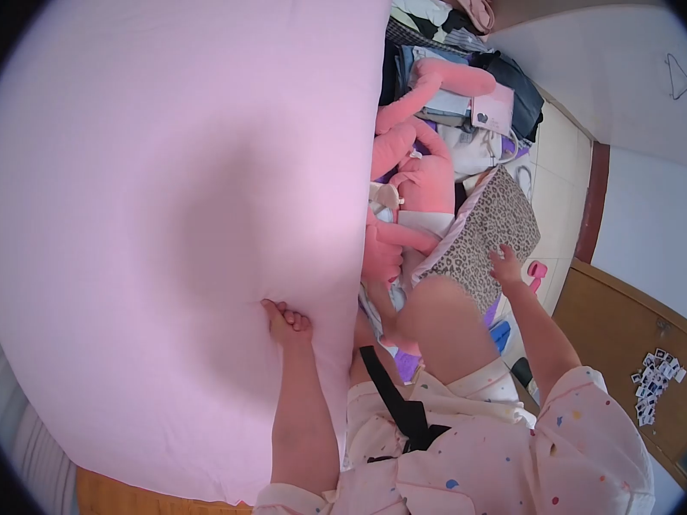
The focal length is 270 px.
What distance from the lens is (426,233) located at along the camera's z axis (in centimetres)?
91.9

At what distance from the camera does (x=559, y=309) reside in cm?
203.3

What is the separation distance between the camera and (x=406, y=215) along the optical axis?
0.956 meters

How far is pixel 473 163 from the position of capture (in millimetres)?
968

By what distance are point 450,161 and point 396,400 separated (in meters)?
0.815

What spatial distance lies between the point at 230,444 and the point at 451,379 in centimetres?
67.9

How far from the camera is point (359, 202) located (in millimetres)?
493

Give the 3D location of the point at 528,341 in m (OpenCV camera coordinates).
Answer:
(0.318, 0.146, 0.358)

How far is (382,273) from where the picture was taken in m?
1.004

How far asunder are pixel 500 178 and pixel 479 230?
247 millimetres

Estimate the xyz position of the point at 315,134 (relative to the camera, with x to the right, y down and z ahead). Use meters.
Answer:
(-0.049, -0.202, 0.400)

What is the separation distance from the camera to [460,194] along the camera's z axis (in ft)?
3.306

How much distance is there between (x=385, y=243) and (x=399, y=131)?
1.359ft

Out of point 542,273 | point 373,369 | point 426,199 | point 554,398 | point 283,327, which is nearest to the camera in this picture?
point 554,398

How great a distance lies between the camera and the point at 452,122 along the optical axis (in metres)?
0.922

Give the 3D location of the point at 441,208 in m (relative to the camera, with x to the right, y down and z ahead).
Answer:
(0.354, -0.181, 0.906)

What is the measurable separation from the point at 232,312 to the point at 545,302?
2.652 metres

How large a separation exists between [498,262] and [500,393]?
26.6cm

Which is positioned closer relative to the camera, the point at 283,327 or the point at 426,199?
the point at 283,327

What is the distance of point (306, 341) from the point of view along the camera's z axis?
51.0 cm

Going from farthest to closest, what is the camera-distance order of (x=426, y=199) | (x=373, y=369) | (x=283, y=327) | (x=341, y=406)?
(x=426, y=199) → (x=341, y=406) → (x=283, y=327) → (x=373, y=369)

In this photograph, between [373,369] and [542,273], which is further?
[542,273]

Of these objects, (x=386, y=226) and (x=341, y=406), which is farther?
(x=386, y=226)
